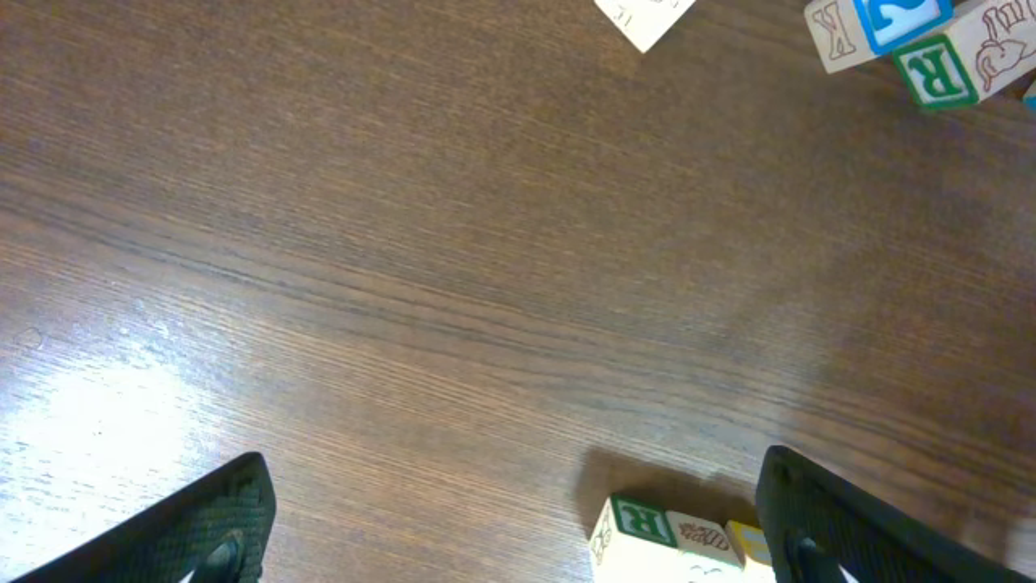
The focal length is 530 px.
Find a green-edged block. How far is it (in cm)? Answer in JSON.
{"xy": [926, 59], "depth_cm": 20.1}
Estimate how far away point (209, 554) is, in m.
0.077
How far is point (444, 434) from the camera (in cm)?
25.7
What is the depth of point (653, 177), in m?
0.230
